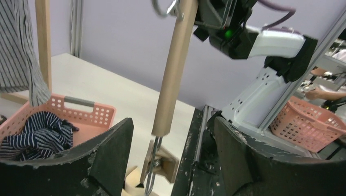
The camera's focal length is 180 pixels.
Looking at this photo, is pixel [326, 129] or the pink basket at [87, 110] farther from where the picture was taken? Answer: pixel [326, 129]
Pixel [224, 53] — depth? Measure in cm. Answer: approximately 35.3 cm
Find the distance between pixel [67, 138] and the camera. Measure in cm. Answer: approximately 39.7 cm
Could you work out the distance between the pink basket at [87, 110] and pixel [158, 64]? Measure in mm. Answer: approximately 420 mm
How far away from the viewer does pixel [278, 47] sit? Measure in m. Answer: approximately 0.411 m
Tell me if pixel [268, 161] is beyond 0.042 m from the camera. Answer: yes
